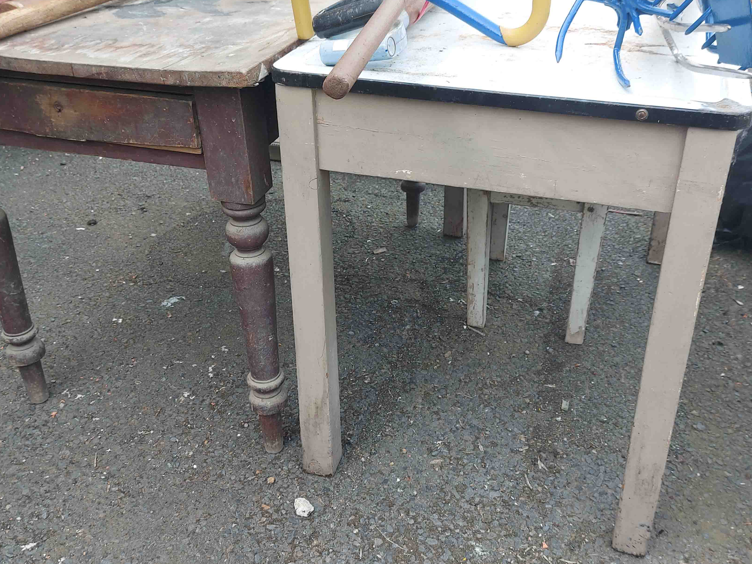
Prompt: Along the viewing direction, how far away is the table apron at (502, 149), in metres? Reply in plain English.
Response: About 1.53 m.

Prompt: The drawer front — depth, in metres? Reply in plain English.
Response: The depth is 1.74 m.

Prompt: What depth does the camera see the yellow handle grip at (537, 2) at, in metres? Reply in plain English.
Response: It's 1.51 m away.

Prompt: Camera-to-enamel top table at (518, 155) range, in metres? Reply in plain English.
Response: Close to 1.53 m.

Prompt: Tell me which of point (219, 395) and point (678, 108) is more distant from the lens. Reply in plain English.
Response: Looks like point (219, 395).

Prompt: Could you tell me how far apart the drawer front at (74, 111) and the enamel top table at (518, 155) really are, in metres? Reply in plain English.
Response: About 0.75 m, straight-line.

Prompt: Straight-line distance, the yellow handle grip at (537, 2) to the table apron at (502, 149), in metres? Reply in plain English.
Response: Roughly 0.22 m.

